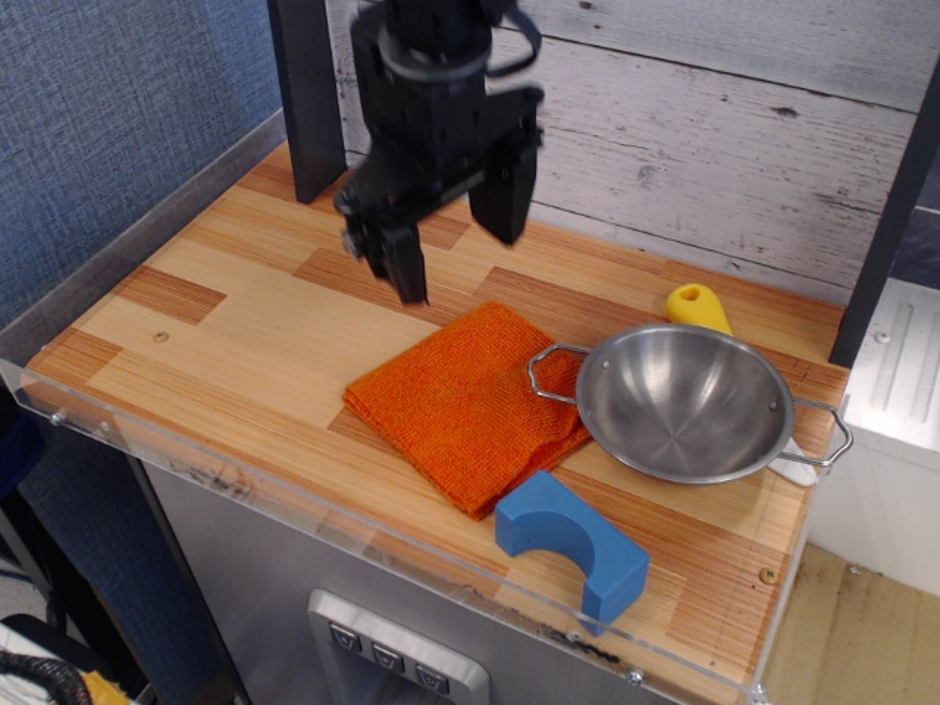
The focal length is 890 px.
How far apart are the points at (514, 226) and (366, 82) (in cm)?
9.3
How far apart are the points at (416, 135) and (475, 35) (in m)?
0.044
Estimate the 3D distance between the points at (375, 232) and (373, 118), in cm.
4.6
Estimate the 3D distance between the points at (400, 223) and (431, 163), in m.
0.026
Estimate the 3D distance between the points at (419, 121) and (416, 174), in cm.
2.1
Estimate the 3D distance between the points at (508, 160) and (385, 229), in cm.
6.5
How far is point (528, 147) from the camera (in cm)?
36.9
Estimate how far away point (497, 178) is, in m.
0.384
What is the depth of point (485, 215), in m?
0.409
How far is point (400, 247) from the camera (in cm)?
34.7
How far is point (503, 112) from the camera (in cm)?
36.0
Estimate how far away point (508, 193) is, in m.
0.383
